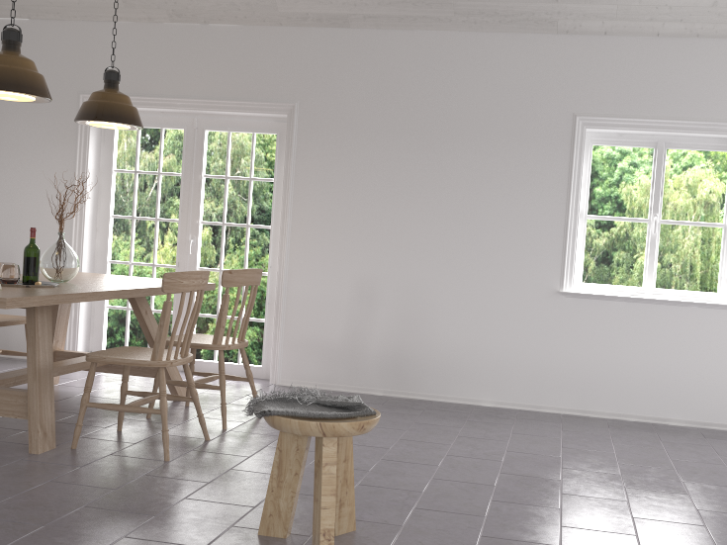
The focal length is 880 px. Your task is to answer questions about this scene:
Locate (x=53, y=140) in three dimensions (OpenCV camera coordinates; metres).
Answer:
(-2.39, -1.02, 6.93)

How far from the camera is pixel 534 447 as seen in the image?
495 cm

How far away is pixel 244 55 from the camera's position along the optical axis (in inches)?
259

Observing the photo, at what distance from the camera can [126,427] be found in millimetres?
4838

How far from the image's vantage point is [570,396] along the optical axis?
6.07 metres

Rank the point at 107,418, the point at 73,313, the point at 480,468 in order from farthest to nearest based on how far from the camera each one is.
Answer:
the point at 73,313 > the point at 107,418 > the point at 480,468

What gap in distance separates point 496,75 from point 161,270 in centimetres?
298

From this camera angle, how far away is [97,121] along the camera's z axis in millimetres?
5434

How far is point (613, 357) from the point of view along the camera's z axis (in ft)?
19.7

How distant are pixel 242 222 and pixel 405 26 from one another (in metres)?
1.92

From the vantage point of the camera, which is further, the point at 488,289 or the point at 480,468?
the point at 488,289

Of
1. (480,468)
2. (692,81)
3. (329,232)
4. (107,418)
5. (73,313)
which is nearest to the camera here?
(480,468)

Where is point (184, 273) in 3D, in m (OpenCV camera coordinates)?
(-0.86, 0.01, 4.26)

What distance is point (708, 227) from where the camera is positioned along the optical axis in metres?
6.04

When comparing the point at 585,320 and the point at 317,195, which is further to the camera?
the point at 317,195

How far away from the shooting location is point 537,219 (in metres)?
6.10

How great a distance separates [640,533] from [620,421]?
2.51 m

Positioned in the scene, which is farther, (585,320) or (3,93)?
(585,320)

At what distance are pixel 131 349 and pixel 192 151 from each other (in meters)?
2.62

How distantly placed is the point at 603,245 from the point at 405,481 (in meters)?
2.87

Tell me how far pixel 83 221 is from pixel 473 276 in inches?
120

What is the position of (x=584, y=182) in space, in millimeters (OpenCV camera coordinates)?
(1575, -643, 6197)

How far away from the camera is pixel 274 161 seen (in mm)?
6754
